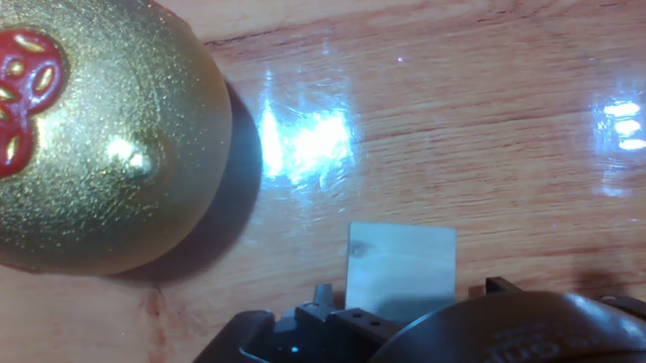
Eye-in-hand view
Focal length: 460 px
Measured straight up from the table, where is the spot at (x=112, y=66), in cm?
It's 11 cm up.

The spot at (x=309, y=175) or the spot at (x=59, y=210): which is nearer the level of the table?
The spot at (x=309, y=175) is lower.

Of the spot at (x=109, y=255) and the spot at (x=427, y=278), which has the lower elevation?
It's the spot at (x=427, y=278).

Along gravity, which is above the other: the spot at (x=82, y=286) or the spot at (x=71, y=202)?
The spot at (x=71, y=202) is higher.

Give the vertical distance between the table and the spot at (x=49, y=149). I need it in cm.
Its height is 12 cm.

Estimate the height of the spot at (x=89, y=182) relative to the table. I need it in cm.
It's 11 cm up.

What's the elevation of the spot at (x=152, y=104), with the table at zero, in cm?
Its height is 10 cm.

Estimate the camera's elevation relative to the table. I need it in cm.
It's 27 cm up.

